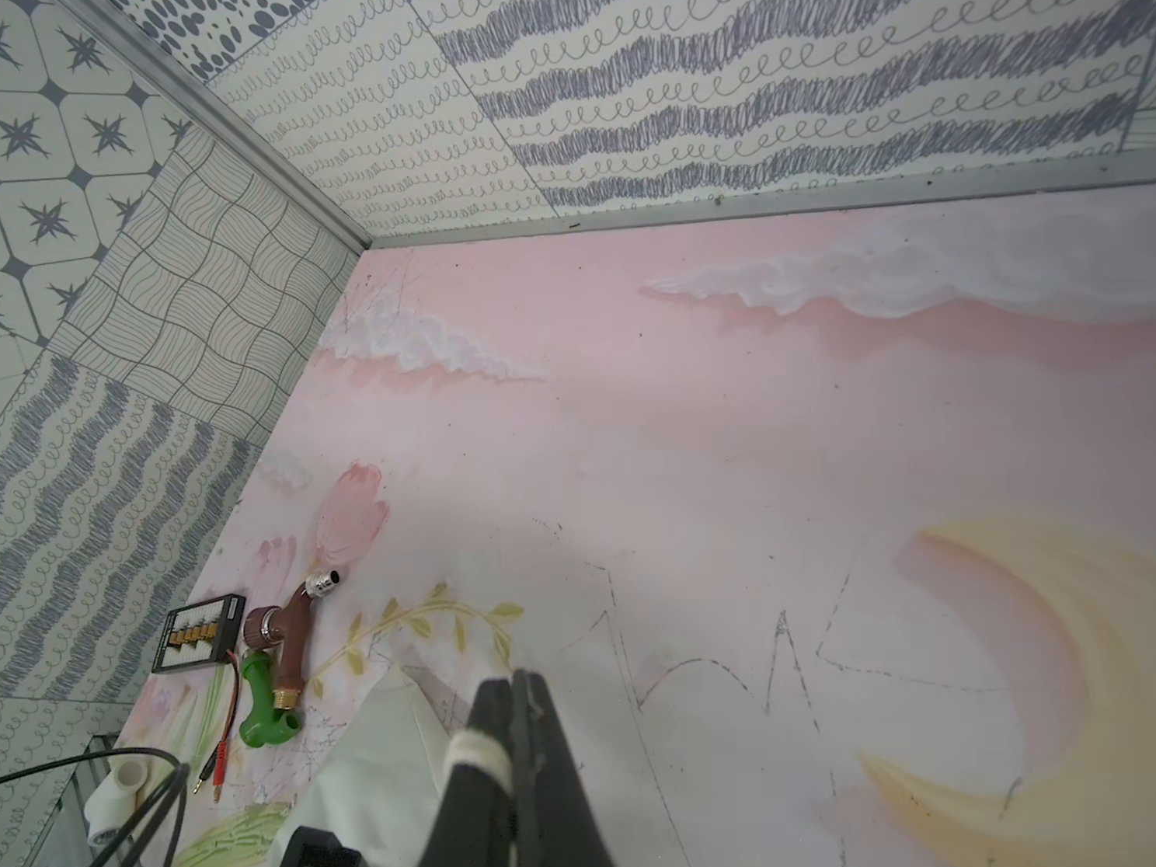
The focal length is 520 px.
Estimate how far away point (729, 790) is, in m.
0.277
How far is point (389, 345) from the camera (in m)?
0.651
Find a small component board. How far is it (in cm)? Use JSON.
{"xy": [199, 637], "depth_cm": 59.8}
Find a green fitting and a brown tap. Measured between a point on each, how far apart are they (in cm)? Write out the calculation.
Green fitting: pixel (266, 727), depth ≈ 46.8 cm
Brown tap: pixel (272, 624), depth ≈ 51.1 cm
Gap across the image ≈ 7.2 cm
Depth gap = 51.1 − 46.8 = 4.3 cm
Straight-line distance = √(gap across the image² + depth gap²) = √(7.2² + 4.3²) = 8.4 cm
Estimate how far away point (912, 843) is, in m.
0.232
